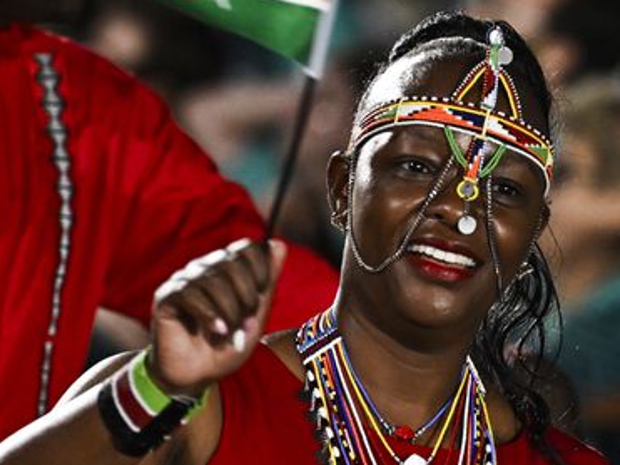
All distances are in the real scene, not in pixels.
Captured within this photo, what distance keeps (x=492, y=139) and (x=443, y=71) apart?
0.13 metres

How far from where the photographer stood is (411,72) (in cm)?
540

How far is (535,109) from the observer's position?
5490mm

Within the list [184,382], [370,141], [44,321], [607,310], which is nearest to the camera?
[184,382]

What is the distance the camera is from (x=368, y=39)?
542 inches

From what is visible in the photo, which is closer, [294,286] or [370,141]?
[370,141]

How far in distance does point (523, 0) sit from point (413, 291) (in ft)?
23.4

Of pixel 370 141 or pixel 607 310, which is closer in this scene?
pixel 370 141

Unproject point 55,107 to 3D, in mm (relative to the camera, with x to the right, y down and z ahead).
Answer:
(-366, -179, 6621)

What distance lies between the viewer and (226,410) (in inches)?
199

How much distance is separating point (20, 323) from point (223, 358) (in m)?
1.97

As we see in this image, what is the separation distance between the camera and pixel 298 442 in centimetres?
520

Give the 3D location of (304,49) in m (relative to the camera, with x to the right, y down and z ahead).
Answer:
(-0.01, -0.22, 5.45)

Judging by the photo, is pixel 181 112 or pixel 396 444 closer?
pixel 396 444

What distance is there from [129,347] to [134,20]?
5244 mm

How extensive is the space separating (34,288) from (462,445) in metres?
1.12

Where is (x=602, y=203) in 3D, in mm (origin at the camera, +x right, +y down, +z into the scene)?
(683, -68, 10715)

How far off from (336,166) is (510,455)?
412 mm

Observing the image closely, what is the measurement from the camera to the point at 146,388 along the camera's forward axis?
4483mm

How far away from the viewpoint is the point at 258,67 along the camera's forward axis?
14.8m

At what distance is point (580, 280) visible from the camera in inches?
428

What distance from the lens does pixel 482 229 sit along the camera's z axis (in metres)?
5.22

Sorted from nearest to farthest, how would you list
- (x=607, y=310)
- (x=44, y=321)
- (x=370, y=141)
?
(x=370, y=141) < (x=44, y=321) < (x=607, y=310)
